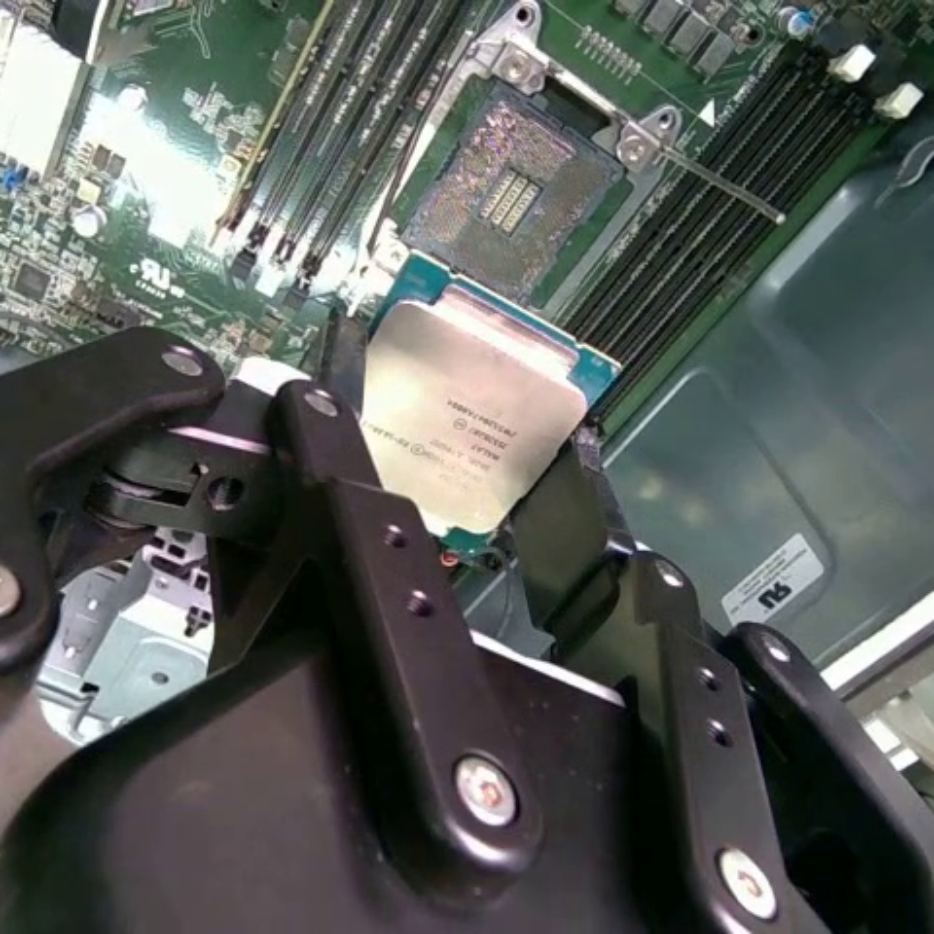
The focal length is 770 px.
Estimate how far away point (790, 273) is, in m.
0.26
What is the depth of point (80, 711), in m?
0.29
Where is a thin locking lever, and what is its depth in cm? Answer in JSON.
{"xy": [742, 195], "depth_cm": 25.4}
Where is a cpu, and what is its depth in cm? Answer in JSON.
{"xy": [475, 413], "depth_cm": 14.4}
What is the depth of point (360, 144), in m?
0.25
